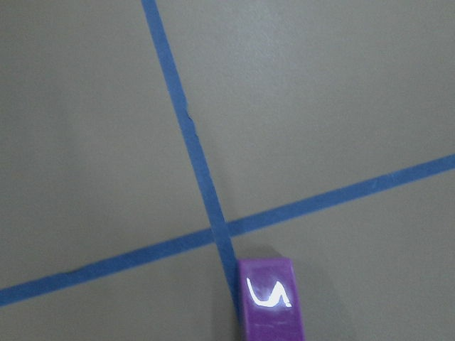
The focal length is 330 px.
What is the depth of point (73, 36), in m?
0.235
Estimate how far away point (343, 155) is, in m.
0.228
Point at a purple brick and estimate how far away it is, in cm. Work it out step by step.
Location: (269, 296)
Opposite edges: (241, 302), (298, 298)
Size in the image = √((298 − 241)² + (302 − 298)²) = 57 px
Real size ≈ 3.1 cm
Depth = focal length × real size ÷ size in the image = 330 × 3.1 ÷ 57 = 17.9 cm
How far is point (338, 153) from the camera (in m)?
0.228
